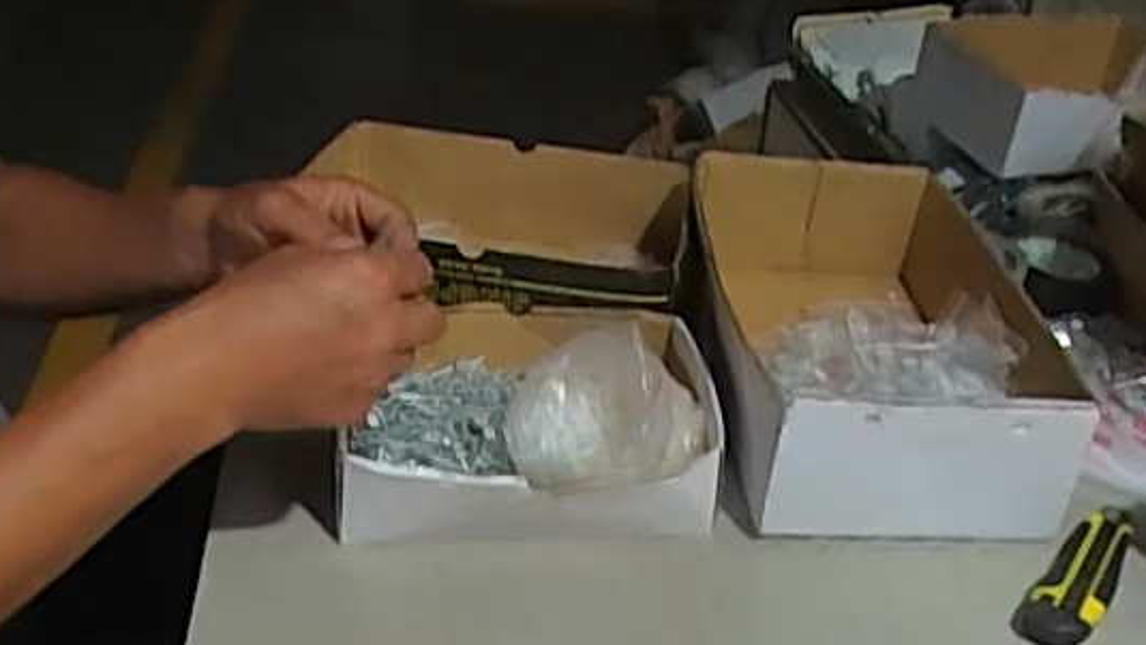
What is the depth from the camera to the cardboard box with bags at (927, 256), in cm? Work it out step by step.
Opposite edges: (721, 400), (1093, 400)
Physical size across the view ≈ 26.2 cm
Size in the image = 1093 - 721 = 372 px
Focal length ≈ 1190 px
Distance from the camera = focal length * physical size / size in the image = 1190 * 26.2 / 372 = 83.8 cm
